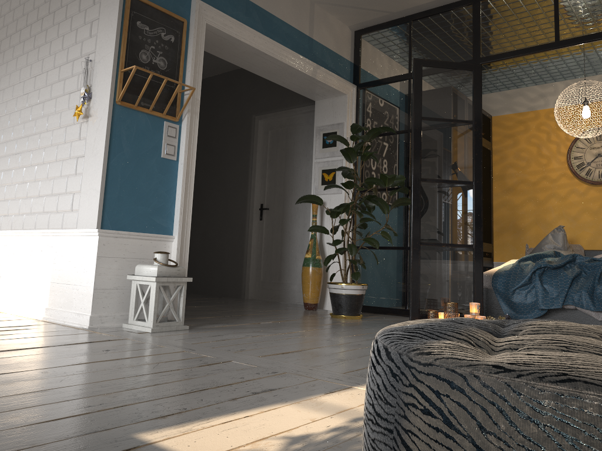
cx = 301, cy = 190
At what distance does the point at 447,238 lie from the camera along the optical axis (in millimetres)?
4478

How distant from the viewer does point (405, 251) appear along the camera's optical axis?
495cm

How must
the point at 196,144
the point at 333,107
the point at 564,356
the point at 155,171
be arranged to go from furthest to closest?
1. the point at 333,107
2. the point at 196,144
3. the point at 155,171
4. the point at 564,356

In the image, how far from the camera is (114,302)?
325 cm

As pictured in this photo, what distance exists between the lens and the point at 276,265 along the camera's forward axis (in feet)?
20.4

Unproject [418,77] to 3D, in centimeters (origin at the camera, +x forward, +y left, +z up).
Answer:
(464, -105, 100)

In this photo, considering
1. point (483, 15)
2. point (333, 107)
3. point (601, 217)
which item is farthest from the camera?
point (601, 217)

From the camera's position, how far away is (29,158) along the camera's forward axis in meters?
3.88

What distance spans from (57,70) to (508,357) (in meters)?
3.96

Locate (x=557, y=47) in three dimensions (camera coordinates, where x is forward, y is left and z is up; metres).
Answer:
(4.34, -2.14, 1.19)

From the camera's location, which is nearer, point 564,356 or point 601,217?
point 564,356

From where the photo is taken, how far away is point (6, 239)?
158 inches

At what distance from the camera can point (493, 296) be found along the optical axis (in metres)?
4.87

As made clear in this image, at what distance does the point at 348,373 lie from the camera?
212 cm

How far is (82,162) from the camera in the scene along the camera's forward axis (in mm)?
3400

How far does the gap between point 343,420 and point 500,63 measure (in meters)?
5.82

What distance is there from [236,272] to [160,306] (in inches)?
130

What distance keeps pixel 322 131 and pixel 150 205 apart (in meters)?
2.53

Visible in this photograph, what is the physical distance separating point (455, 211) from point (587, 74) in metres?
3.46

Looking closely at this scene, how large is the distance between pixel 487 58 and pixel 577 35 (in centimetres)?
73

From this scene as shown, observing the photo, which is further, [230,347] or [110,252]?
[110,252]

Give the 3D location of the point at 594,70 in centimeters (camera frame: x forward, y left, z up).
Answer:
(641, -361, 148)
